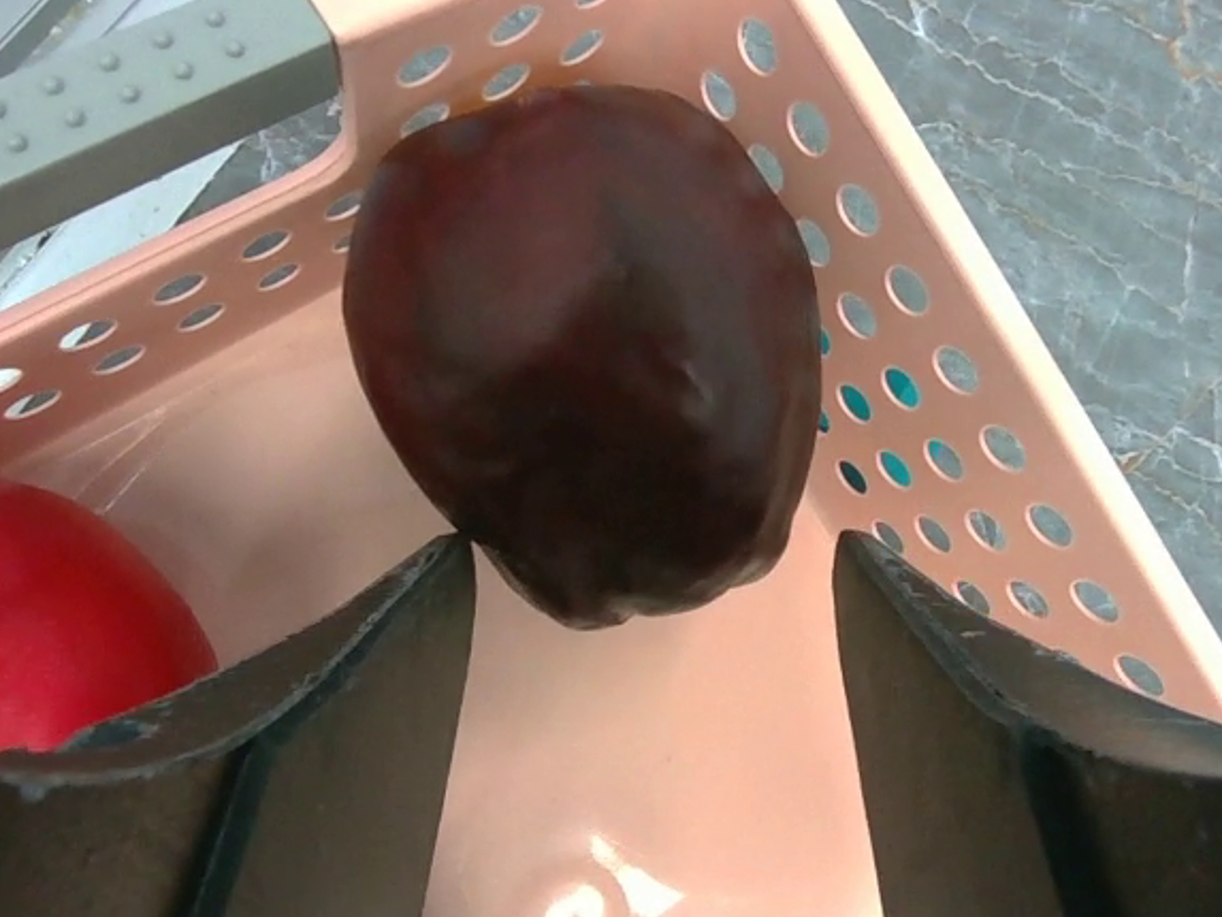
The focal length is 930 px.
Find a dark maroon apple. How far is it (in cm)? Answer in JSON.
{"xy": [581, 284], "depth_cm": 12.4}
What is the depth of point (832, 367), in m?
0.174
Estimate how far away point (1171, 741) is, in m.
0.069
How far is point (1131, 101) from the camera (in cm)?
25.5
